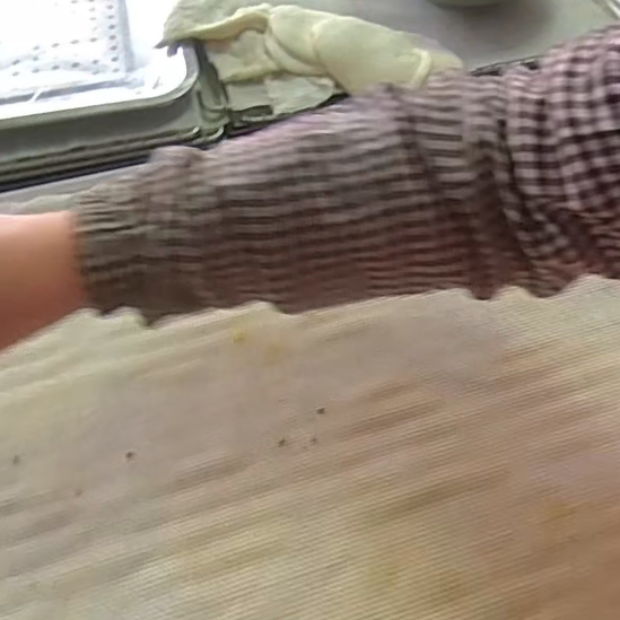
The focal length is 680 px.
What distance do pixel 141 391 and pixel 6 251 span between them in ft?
0.465

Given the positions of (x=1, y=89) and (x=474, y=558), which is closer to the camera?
(x=474, y=558)

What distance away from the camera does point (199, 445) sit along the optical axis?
37.8 centimetres

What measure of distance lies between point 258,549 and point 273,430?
5.8 centimetres

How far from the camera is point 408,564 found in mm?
349

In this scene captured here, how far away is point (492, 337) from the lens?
0.418 metres

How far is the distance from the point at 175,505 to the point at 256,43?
37.2 cm

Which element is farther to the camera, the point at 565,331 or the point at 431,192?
the point at 565,331

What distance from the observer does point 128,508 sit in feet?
1.186

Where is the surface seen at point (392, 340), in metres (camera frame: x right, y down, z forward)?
(0.049, 0.015, 0.415)

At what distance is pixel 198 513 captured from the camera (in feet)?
1.180

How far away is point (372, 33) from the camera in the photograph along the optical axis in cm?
55.2

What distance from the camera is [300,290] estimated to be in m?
0.319

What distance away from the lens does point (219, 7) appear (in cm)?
56.6

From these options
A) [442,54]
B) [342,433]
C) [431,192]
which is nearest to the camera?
[431,192]

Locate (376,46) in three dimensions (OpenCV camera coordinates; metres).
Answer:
(0.056, -0.222, 0.543)

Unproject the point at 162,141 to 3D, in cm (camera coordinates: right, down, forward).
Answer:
(-11.8, -13.4, 52.0)

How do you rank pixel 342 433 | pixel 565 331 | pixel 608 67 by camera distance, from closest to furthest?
pixel 608 67, pixel 342 433, pixel 565 331

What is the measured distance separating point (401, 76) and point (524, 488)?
13.23 inches

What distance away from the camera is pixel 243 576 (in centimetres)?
34.5

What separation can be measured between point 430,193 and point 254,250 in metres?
0.082

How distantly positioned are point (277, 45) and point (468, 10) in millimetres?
194
